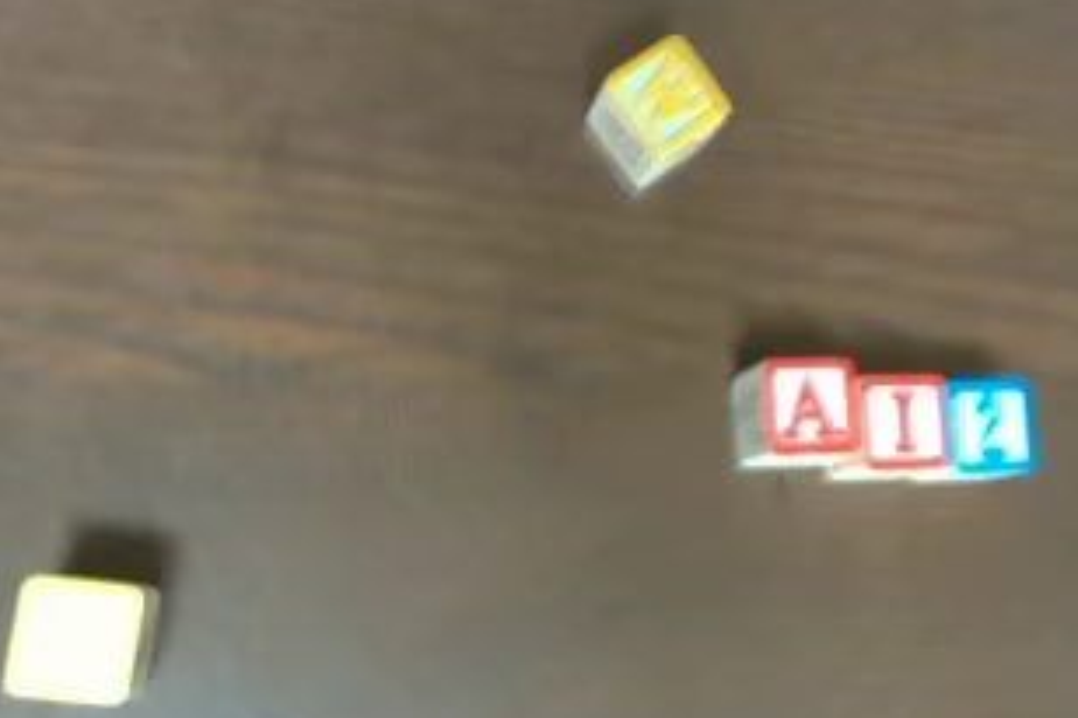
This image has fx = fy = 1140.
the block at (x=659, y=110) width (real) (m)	0.040
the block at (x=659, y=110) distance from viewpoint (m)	0.345
